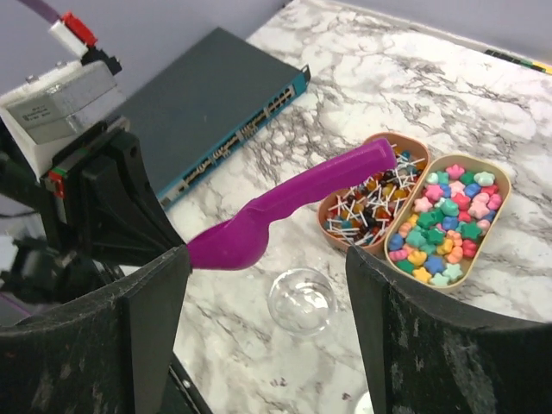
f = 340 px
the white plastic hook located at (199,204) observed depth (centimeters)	white plastic hook not found
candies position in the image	(448,228)
